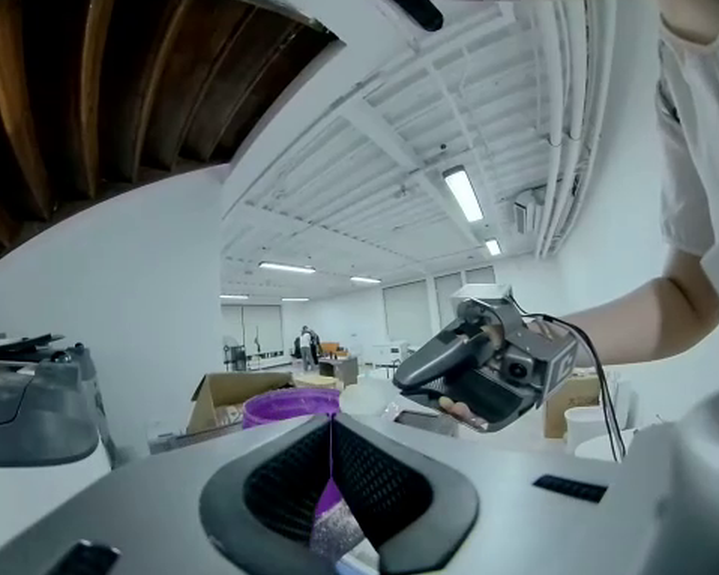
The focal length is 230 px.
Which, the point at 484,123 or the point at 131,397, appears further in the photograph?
the point at 484,123

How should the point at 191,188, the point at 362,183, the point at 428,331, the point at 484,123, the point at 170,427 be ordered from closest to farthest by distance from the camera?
the point at 170,427, the point at 191,188, the point at 484,123, the point at 362,183, the point at 428,331

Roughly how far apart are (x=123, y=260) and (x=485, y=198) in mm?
3629

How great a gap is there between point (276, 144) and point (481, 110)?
5.018 ft

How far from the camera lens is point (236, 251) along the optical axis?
3343mm

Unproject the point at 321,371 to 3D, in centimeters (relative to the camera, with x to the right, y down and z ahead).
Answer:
(-78.6, 182.3, 464.0)

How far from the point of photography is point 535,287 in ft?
12.972

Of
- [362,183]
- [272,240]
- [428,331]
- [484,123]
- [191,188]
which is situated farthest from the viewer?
[428,331]

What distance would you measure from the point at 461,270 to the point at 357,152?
367.0 centimetres

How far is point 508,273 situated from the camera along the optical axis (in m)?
4.347

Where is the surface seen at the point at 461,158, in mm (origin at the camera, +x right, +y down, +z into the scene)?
(918, -1135, 1819)

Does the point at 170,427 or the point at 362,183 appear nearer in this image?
the point at 170,427

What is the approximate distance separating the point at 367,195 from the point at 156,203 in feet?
6.685

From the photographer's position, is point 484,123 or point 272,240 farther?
point 272,240

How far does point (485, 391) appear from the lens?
0.632ft

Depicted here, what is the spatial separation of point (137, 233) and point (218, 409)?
1150mm

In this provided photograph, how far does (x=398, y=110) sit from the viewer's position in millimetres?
1439

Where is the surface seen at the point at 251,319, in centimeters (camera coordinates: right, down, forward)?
(-216.0, 62.8, 418.4)

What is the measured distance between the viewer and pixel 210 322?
1360mm

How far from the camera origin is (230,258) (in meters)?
3.527

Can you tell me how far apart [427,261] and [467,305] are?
451.6 centimetres

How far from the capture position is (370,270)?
466.9 cm

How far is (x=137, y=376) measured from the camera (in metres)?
0.881
